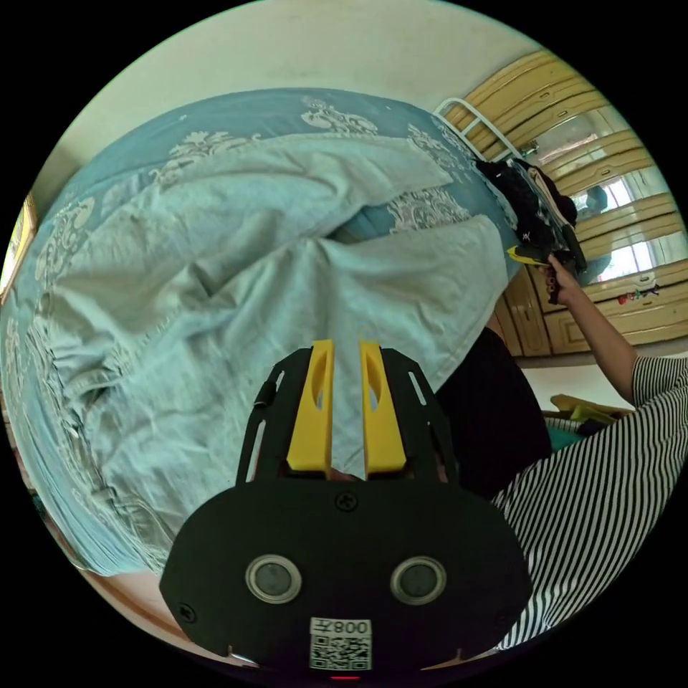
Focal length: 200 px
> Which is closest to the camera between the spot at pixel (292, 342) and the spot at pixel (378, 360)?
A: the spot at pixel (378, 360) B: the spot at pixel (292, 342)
A
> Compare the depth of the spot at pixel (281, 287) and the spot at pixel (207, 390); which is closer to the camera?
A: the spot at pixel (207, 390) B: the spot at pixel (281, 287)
A
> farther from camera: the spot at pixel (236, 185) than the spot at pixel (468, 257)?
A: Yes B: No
B
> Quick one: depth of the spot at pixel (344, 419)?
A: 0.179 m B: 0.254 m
B
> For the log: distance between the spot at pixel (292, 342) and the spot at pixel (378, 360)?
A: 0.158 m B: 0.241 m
A
